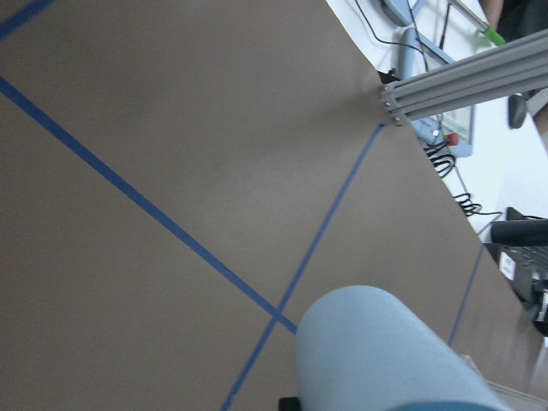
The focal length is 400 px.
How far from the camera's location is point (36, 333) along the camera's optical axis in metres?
0.328

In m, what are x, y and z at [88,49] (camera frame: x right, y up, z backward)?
(-0.173, 0.148, -0.370)

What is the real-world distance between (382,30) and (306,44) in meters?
0.351

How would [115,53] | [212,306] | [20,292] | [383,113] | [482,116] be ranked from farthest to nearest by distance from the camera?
[482,116] > [383,113] > [212,306] > [115,53] > [20,292]

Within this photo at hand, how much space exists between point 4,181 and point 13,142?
3.3cm

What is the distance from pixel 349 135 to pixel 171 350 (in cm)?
37.1

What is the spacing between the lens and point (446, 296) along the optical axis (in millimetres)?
700

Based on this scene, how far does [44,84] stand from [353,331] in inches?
13.01

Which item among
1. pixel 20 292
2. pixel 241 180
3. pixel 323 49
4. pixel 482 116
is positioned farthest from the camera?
pixel 482 116

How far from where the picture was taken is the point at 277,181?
19.36 inches

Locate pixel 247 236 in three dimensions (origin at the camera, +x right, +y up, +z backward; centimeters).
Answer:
(-3.1, -3.3, -45.9)

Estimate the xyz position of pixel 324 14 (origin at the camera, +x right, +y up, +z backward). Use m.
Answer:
(0.071, 0.272, -0.562)

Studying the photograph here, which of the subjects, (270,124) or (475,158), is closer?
(270,124)

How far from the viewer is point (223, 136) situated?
0.449m

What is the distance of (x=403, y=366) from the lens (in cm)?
15.4

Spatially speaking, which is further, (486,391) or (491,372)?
(491,372)

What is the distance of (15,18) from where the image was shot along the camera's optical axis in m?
0.336

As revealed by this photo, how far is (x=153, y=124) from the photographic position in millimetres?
402

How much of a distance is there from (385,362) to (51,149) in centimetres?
32.2

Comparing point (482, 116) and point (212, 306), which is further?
point (482, 116)

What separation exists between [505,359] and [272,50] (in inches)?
30.54

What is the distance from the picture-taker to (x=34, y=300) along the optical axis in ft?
1.080

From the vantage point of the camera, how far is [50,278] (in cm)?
33.8
